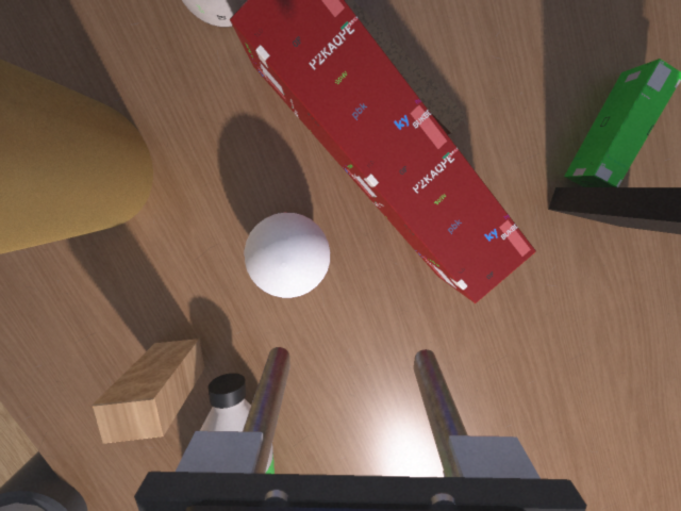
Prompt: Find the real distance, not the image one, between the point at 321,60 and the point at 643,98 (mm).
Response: 256

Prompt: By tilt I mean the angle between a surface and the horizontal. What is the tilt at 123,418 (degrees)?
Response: 0

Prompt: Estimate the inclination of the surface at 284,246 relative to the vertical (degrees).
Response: 67

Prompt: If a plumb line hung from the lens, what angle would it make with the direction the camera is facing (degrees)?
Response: 13

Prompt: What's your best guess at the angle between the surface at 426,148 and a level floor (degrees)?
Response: 0

